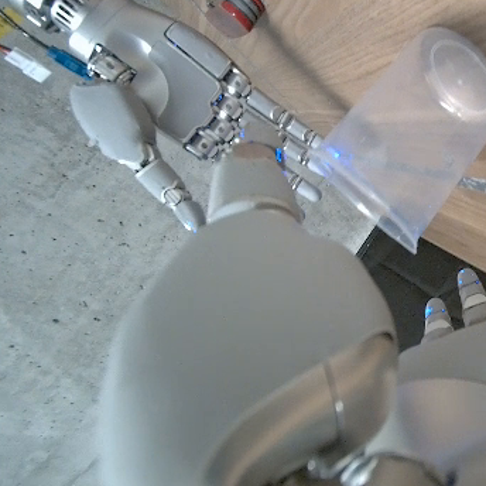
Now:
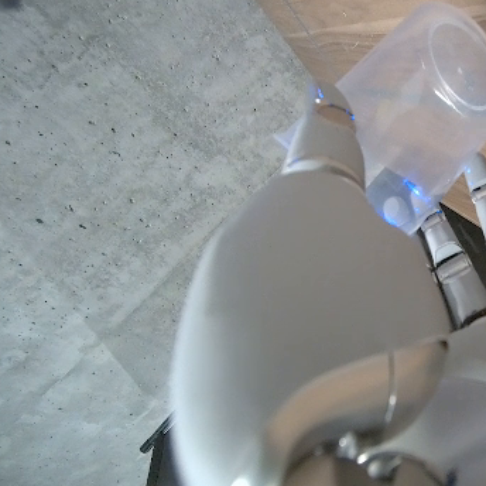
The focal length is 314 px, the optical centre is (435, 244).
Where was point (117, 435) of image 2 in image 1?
out of view
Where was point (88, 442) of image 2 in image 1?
out of view
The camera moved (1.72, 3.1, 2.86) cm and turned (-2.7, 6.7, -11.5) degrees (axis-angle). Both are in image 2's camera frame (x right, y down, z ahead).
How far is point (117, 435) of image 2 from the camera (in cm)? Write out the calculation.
In image 1: out of view, so can't triangulate
Estimated depth ≈ 83.9 cm
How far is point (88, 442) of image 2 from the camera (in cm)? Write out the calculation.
In image 1: out of view, so can't triangulate
Estimated depth ≈ 80.7 cm
